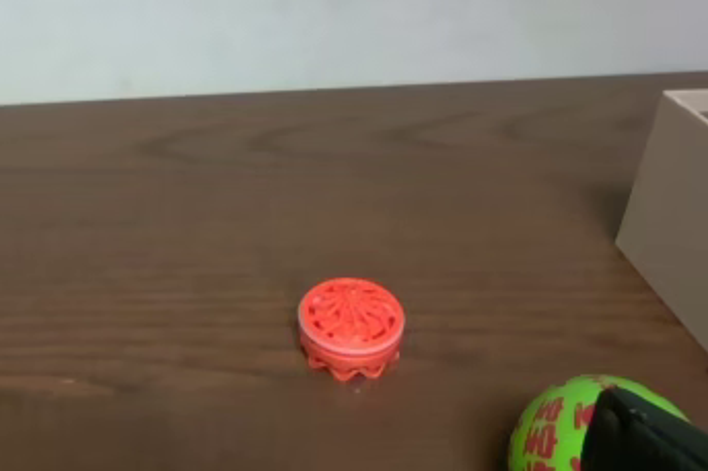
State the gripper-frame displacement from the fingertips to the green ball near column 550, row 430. 10.3 centimeters right, 10.6 centimeters down and 10.1 centimeters forward
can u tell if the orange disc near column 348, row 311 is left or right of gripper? Right
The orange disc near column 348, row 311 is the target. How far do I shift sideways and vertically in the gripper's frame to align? 4.5 centimeters right and 12.9 centimeters down
